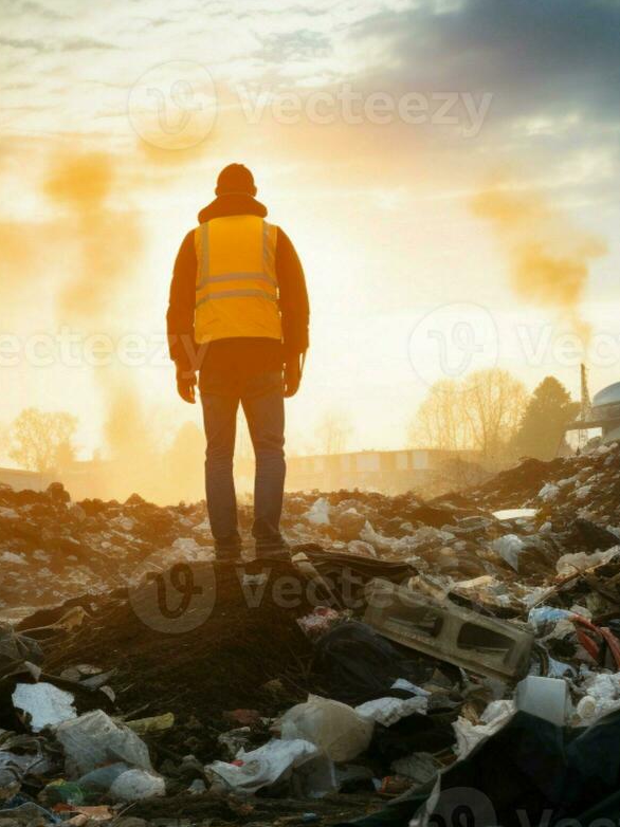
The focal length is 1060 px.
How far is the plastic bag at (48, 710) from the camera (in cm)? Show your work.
Opposite edges: (12, 704), (74, 704)
Physical size: about 24.9 cm
Apparent size = 74 - 12 = 62 px
Distance from the camera = focal length * physical size / apparent size = 1060 * 24.9 / 62 = 425.7 cm
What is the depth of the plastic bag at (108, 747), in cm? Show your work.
Opposite edges: (58, 743), (145, 743)
Physical size: about 31.9 cm
Apparent size = 145 - 58 = 87 px
Distance from the camera = focal length * physical size / apparent size = 1060 * 31.9 / 87 = 388.7 cm
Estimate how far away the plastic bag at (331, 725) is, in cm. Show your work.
Opposite edges: (285, 711), (367, 748)
Physical size: about 32.6 cm
Apparent size = sqrt((367 - 285)^2 + (748 - 711)^2) = 90 px
Distance from the camera = focal length * physical size / apparent size = 1060 * 32.6 / 90 = 384.0 cm
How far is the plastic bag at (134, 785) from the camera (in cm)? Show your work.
Opposite edges: (109, 787), (166, 787)
Physical size: about 19.7 cm
Apparent size = 166 - 109 = 57 px
Distance from the camera = focal length * physical size / apparent size = 1060 * 19.7 / 57 = 366.4 cm
